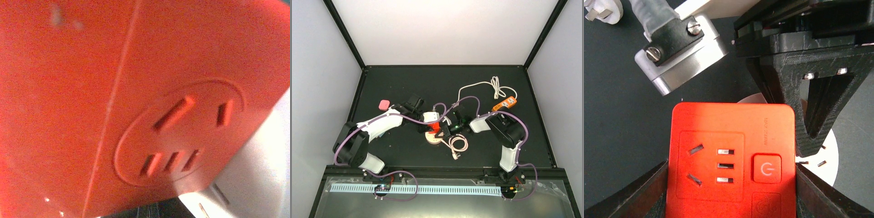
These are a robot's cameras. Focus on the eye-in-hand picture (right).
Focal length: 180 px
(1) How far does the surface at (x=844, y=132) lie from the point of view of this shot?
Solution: Roughly 16.7 cm
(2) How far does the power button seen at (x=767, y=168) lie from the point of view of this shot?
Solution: Roughly 8.0 cm
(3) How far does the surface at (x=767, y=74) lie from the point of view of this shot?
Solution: Roughly 9.8 cm
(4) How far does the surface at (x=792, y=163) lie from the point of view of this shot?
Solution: Roughly 8.1 cm
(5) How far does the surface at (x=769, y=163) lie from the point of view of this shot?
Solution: Roughly 8.0 cm
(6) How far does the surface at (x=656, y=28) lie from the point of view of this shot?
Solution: Roughly 7.0 cm
